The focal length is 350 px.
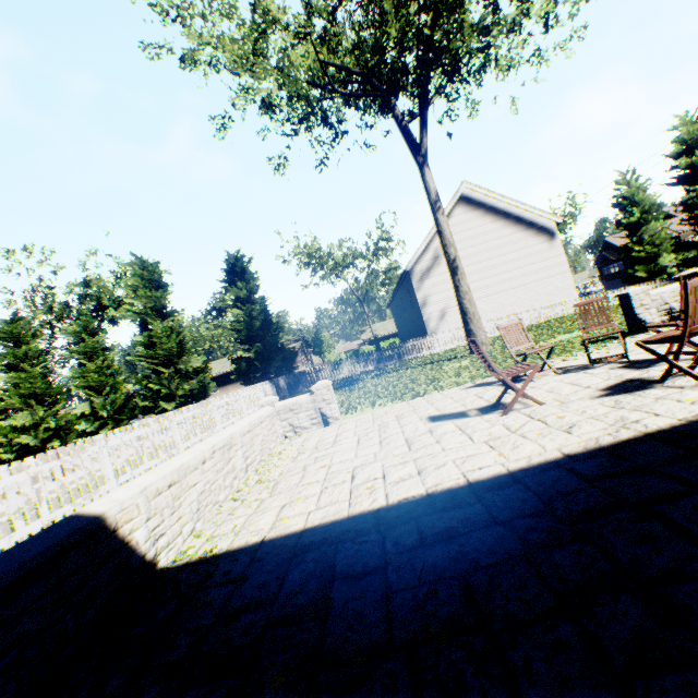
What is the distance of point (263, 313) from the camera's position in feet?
88.6

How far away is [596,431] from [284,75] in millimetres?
15977

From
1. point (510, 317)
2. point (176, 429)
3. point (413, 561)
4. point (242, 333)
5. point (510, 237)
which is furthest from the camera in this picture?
point (242, 333)

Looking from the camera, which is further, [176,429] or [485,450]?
[176,429]

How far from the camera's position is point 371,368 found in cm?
2298

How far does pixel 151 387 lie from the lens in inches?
1033

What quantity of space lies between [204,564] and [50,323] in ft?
152

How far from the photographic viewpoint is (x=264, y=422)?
23.7 feet

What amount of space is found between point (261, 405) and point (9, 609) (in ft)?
19.7

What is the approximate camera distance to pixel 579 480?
104 inches

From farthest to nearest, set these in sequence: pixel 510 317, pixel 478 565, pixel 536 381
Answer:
pixel 510 317 > pixel 536 381 > pixel 478 565

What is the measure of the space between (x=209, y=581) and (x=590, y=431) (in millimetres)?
3728

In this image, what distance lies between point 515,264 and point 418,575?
2500cm

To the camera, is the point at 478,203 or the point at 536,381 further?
the point at 478,203

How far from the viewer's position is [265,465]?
6.13m

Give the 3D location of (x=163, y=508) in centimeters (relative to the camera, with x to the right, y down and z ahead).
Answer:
(-190, 163, 357)

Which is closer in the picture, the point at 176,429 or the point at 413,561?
the point at 413,561

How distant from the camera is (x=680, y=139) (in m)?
22.3

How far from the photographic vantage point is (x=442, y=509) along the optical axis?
9.27 ft

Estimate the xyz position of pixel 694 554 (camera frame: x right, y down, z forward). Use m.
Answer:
(1.68, 1.00, 1.70)

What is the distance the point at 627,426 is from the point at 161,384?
27.5 metres

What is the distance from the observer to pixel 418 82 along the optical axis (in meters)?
13.1

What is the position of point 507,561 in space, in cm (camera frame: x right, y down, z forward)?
(92, 124, 203)
